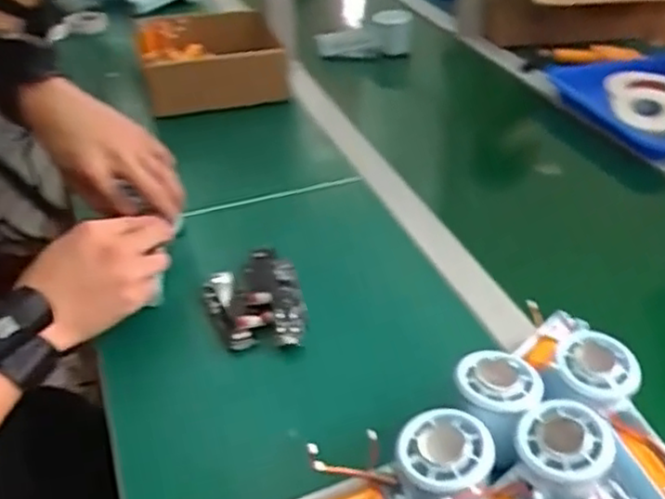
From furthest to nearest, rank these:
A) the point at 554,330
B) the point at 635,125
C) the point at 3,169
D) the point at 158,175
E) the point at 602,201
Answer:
the point at 602,201 > the point at 3,169 > the point at 635,125 > the point at 158,175 > the point at 554,330

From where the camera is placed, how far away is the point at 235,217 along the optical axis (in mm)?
769

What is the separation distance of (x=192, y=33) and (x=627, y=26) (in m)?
0.72

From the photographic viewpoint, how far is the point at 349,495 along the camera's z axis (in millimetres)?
427

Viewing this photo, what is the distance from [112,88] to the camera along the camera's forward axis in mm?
1062

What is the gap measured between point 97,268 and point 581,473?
38.7 cm

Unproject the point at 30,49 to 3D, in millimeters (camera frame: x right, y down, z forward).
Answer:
(-249, -167, 607)

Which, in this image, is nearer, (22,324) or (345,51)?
(22,324)

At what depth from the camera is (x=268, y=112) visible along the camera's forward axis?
3.191 feet

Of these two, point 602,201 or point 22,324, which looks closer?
point 22,324

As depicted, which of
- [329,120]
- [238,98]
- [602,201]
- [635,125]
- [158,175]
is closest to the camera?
[158,175]

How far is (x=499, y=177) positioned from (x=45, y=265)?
1.07m

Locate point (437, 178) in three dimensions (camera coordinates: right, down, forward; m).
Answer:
(0.235, -0.156, 1.492)

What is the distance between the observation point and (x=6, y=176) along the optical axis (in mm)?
1248

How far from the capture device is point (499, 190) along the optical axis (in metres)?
1.47

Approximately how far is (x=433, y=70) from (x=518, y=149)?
0.27 m

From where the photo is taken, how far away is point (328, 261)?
755 millimetres

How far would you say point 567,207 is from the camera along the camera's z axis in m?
1.42

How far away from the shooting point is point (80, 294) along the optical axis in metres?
0.55

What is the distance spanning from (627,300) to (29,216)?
1.22 meters

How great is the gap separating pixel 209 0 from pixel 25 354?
1045 mm

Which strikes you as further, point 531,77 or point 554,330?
point 531,77

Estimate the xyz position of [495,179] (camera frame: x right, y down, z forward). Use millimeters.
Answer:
(353, -151, 1444)
